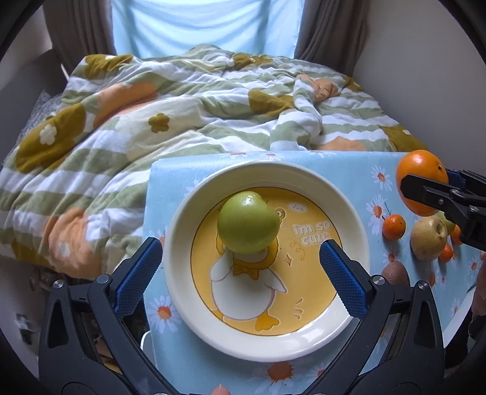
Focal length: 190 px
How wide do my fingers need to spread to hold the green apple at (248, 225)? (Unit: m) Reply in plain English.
Side to side, the width of the green apple at (248, 225) is about 0.052 m.
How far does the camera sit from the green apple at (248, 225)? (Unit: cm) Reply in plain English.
The z-distance from the camera to the green apple at (248, 225) is 14.7 cm.
